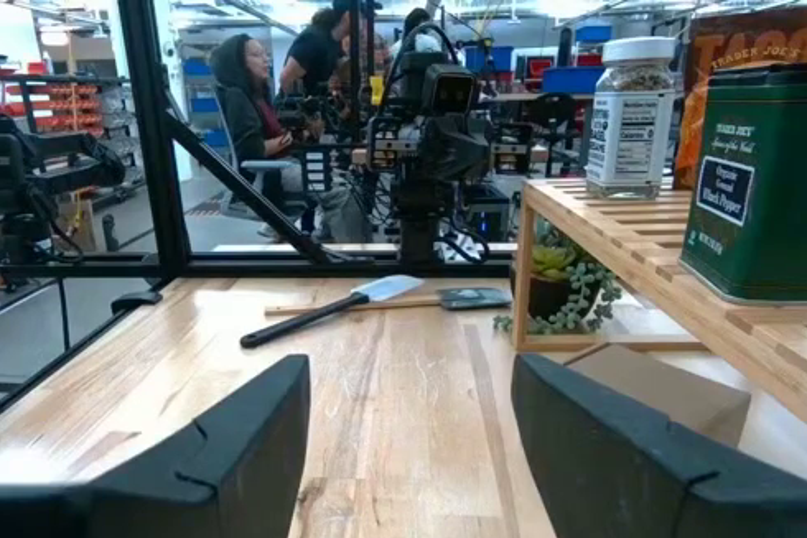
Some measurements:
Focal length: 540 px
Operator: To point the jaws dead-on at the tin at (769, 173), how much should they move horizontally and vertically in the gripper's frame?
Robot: right by 12.7 centimetres; up by 3.1 centimetres
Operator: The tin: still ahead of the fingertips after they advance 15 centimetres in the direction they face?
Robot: nope
